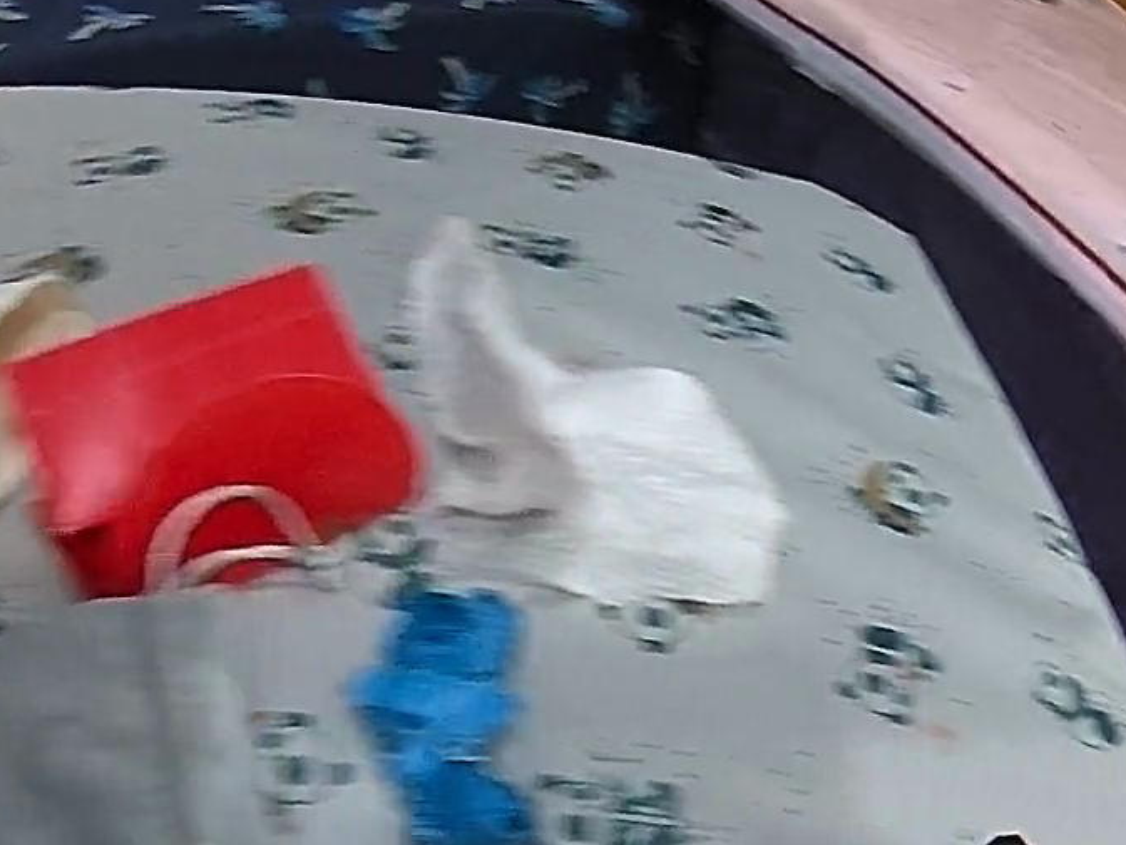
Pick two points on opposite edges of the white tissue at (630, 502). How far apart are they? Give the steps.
Actual span: about 11.8 cm
Edge pixels: (425, 364), (768, 595)
Span in pixels = sqrt((768 - 425)^2 + (595 - 364)^2) = 414 px
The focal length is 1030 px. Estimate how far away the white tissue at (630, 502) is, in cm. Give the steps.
Distance = focal length * actual span / span in pixels = 1030 * 11.8 / 414 = 29.4 cm
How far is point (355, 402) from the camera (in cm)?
24.7
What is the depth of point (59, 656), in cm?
19.9
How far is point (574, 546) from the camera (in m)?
0.265
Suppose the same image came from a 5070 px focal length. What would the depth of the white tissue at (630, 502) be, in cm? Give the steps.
Distance = focal length * actual span / span in pixels = 5070 * 11.8 / 414 = 144.5 cm
